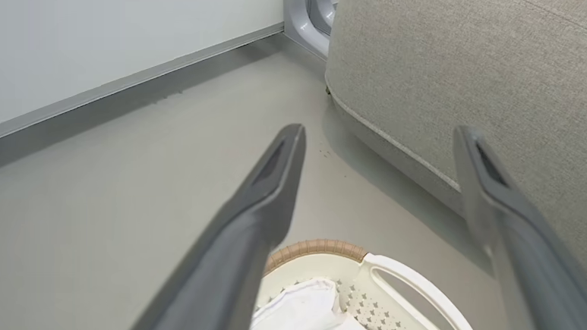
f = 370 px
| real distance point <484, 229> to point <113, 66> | 24 inches |
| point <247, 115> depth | 26 inches |
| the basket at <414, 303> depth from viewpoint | 12 inches |
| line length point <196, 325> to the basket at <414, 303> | 11 inches |
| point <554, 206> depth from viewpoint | 13 inches |
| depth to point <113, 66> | 23 inches |
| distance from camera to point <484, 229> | 3 inches |
